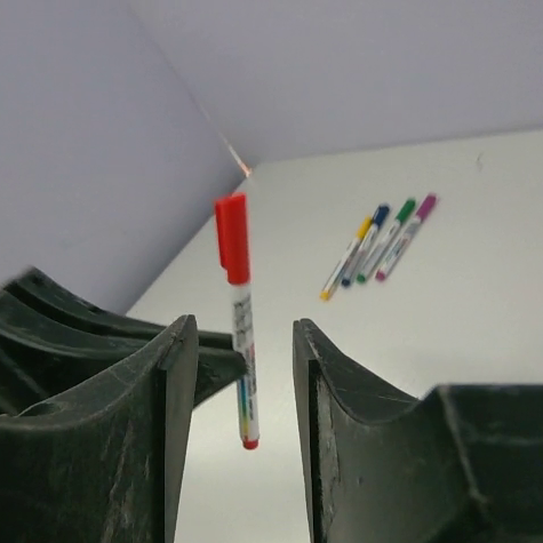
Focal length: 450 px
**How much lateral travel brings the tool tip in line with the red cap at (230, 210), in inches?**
I'd say 0.4 inches to the left.

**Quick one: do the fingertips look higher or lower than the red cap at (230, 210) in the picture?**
The fingertips are lower in the picture.

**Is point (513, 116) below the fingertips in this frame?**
No.

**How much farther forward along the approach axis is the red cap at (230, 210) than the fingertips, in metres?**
Around 0.061 metres forward.

